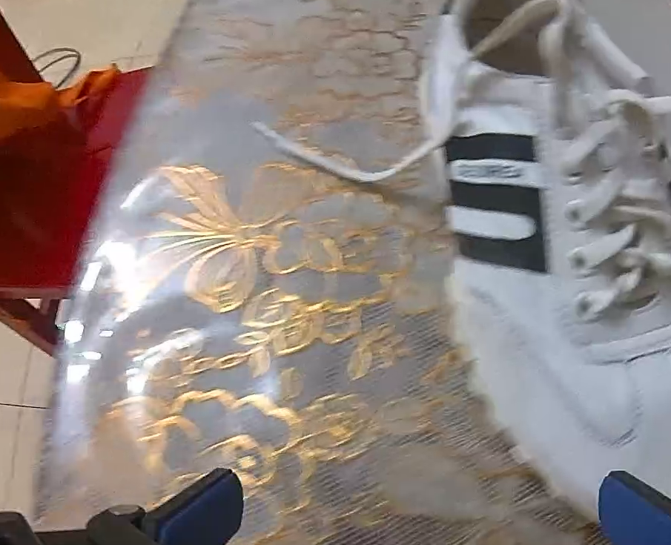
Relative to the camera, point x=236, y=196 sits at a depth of 0.247 m.
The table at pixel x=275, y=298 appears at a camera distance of 0.221 m.
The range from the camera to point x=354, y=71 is 0.280 m.
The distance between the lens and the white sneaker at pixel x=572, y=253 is 0.165 m.
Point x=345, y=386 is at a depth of 0.202 m.
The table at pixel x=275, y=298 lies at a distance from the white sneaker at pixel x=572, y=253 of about 0.115 m.
